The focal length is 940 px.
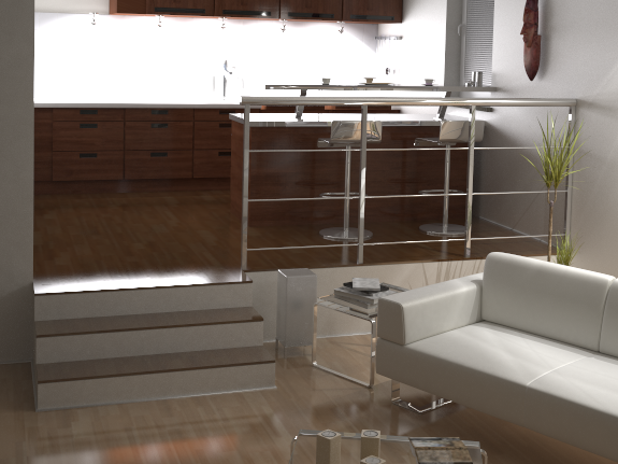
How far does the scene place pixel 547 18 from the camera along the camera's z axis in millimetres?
6523

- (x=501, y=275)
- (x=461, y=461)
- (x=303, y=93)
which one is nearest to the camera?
(x=461, y=461)

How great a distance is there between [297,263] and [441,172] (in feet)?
6.50

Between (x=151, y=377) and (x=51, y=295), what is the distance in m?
0.75

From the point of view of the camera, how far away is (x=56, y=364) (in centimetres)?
498

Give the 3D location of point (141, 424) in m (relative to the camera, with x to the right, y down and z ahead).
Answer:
(-0.79, 0.90, 4.64)

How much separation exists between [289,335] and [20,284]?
1541 millimetres

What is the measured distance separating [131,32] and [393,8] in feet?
8.23

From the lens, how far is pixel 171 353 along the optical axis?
5182mm

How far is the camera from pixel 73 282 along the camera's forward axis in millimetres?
5389

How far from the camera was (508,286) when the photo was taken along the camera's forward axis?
4.94 m

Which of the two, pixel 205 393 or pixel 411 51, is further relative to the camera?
pixel 411 51

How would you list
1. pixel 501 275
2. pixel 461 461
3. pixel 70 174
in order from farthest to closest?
pixel 70 174, pixel 501 275, pixel 461 461

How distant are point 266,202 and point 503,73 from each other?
208 centimetres

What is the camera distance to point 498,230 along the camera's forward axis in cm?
714

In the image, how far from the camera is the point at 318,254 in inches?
245

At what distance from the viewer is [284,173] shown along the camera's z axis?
7058mm

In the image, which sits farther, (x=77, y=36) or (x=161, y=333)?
(x=77, y=36)

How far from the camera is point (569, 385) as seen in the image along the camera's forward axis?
163 inches

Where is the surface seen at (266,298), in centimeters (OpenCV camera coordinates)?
(-26, 40, 584)

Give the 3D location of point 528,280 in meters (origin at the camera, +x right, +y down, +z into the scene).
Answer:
(1.12, 0.24, 4.86)

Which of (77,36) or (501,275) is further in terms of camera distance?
(77,36)

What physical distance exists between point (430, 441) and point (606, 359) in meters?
1.16
